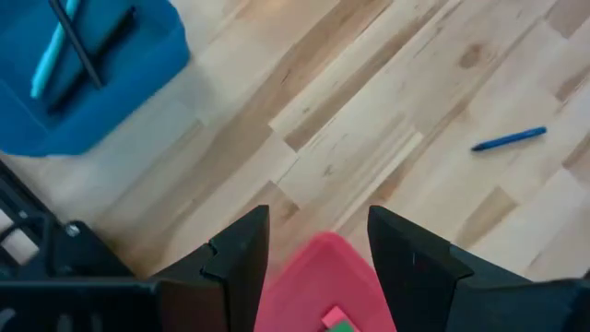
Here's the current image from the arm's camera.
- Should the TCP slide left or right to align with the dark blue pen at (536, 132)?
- From what I can see, right.
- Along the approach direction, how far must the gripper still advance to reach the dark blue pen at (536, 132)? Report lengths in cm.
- 23.3 cm ahead.
